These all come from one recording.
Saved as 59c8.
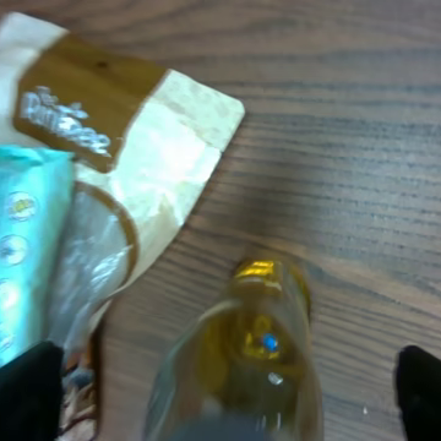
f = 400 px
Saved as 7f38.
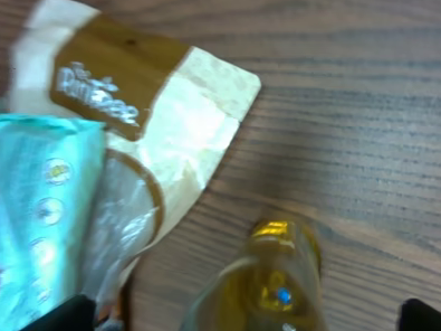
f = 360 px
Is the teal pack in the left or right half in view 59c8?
left
